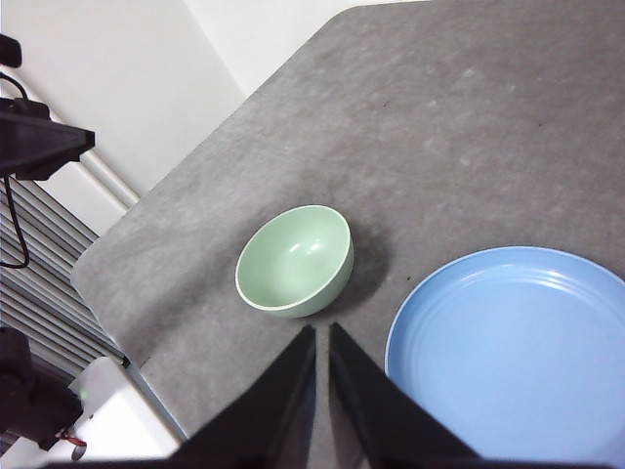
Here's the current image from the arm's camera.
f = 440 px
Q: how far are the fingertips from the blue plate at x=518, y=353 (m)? The fingertips are 0.290 m from the blue plate at x=518, y=353.
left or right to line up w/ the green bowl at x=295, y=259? For the green bowl at x=295, y=259, it's left.
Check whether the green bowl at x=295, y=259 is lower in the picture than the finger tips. No.
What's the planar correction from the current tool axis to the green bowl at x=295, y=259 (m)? The alignment correction needed for the green bowl at x=295, y=259 in the end effector's frame is 0.030 m to the left and 0.149 m down.
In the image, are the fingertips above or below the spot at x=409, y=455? The fingertips appear above the spot at x=409, y=455 in the image.
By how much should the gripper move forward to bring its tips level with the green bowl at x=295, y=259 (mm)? That'd be 378 mm.
